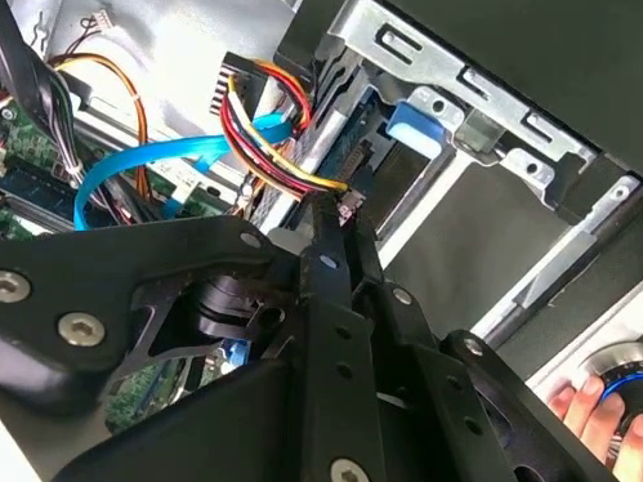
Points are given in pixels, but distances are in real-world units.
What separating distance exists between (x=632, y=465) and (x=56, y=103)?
16.73 inches

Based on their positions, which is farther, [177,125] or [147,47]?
[177,125]

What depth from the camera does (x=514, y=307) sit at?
0.172m

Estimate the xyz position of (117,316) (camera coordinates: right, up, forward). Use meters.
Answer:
(-0.030, -0.011, 0.073)

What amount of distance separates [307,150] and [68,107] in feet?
0.411

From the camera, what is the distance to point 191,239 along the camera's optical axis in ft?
0.331

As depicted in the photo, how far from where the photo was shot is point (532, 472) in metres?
0.098

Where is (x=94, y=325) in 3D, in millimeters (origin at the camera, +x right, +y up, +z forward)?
(-32, -12, 69)

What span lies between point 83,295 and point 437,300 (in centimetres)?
20.7

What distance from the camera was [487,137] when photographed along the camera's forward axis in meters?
0.163

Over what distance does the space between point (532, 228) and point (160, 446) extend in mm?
177

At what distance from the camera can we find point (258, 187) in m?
0.246

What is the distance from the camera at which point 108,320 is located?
0.235 ft

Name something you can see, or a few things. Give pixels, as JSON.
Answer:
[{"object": "light-blue flat cable", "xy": [147, 160]}]

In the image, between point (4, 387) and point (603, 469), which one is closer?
point (4, 387)

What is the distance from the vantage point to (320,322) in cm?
9.0

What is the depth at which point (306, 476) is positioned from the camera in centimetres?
6.0
